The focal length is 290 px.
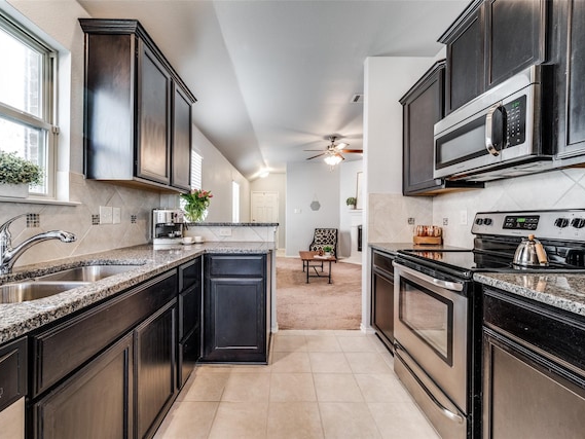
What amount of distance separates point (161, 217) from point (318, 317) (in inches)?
80.3

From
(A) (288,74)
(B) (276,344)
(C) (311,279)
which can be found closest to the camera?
(B) (276,344)

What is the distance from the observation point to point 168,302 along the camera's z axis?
1603 millimetres

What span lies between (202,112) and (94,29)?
2.27m

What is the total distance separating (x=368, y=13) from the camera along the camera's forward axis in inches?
89.1

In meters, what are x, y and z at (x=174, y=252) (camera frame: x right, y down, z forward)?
(-0.84, 0.24, 2.03)

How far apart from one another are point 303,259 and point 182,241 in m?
2.91

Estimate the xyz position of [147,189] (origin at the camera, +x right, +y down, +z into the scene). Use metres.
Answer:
(-1.29, -0.26, 2.53)

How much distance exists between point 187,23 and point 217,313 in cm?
227

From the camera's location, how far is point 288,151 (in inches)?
273

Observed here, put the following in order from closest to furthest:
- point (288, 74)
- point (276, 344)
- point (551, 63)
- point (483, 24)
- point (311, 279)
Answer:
point (551, 63) < point (483, 24) < point (276, 344) < point (288, 74) < point (311, 279)

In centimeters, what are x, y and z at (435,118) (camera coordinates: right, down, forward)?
(113, -80, 232)

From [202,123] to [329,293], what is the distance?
3.27 m

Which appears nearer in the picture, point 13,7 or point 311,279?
point 13,7

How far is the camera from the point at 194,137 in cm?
442

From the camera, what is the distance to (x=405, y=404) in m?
1.81

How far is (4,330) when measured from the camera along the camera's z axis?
628 mm

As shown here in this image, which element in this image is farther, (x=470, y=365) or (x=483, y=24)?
(x=483, y=24)

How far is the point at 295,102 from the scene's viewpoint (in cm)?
401

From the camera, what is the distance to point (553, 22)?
4.18 feet

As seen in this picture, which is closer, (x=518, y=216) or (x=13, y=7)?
(x=13, y=7)

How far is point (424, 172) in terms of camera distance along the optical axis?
2476 mm

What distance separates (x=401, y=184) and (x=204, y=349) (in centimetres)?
232
